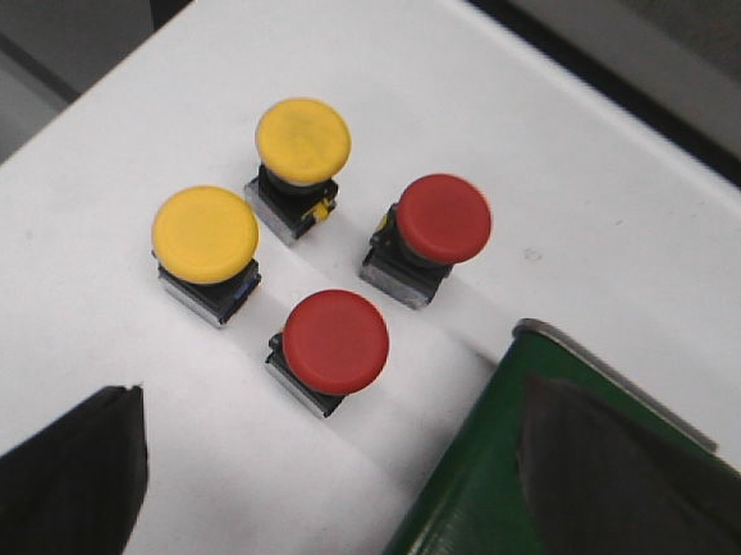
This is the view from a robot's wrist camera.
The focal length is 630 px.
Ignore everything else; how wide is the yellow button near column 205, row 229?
3.7 centimeters
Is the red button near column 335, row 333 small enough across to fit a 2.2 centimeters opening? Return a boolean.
false
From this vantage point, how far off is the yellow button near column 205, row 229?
Approximately 22.9 centimeters.
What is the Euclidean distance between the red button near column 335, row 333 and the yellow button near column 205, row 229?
6.1 centimeters
